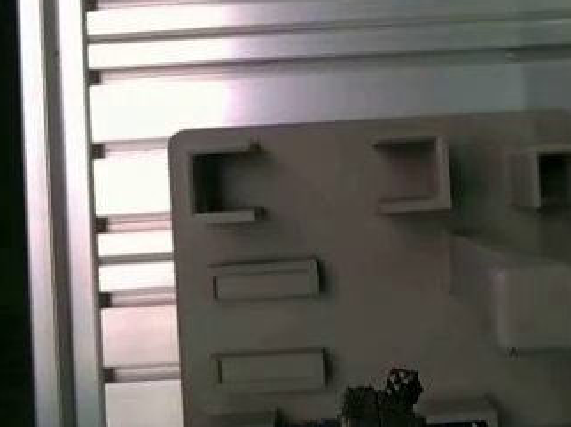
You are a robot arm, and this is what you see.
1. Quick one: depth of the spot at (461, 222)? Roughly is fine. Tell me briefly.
Approximately 37 centimetres.
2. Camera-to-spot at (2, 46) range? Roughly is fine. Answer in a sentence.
The depth is 122 centimetres.
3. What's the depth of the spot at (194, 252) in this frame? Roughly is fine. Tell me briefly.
Close to 38 centimetres.
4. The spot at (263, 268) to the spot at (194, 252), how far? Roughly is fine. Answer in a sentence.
They're about 4 centimetres apart.
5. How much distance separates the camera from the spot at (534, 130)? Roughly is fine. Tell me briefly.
Maybe 36 centimetres.
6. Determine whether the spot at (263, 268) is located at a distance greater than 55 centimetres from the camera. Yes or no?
no
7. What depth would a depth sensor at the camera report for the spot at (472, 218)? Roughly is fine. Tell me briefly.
About 37 centimetres.
